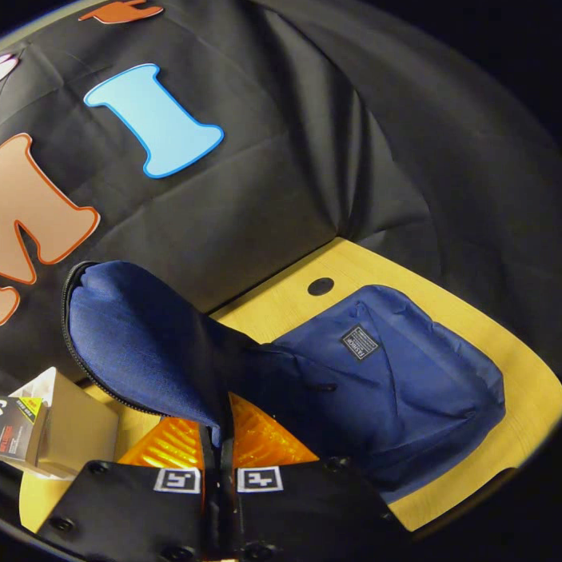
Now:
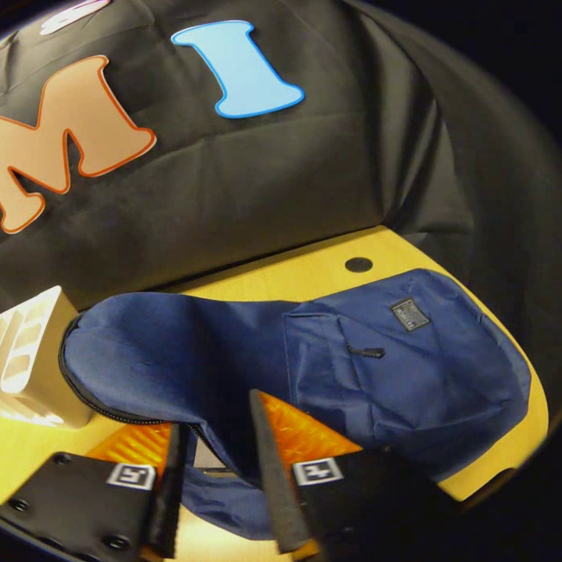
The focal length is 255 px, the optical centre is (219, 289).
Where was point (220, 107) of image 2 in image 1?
[148, 169]
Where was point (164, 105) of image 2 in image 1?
[96, 178]
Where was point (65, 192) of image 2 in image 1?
[33, 282]
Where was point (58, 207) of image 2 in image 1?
[32, 296]
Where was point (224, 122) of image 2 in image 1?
[156, 183]
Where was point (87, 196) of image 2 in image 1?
[54, 281]
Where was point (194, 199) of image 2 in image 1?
[151, 263]
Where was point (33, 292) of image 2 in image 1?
[33, 373]
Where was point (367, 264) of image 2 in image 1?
[328, 284]
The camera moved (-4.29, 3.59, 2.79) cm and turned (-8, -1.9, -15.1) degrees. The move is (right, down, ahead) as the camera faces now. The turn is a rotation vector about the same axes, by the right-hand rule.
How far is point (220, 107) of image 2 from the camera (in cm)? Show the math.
In image 1: (148, 169)
Lens distortion: too large to triangulate
Estimated depth ≈ 33.6 cm
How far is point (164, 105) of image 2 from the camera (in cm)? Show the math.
In image 1: (96, 178)
Lens distortion: too large to triangulate
Estimated depth ≈ 32.3 cm
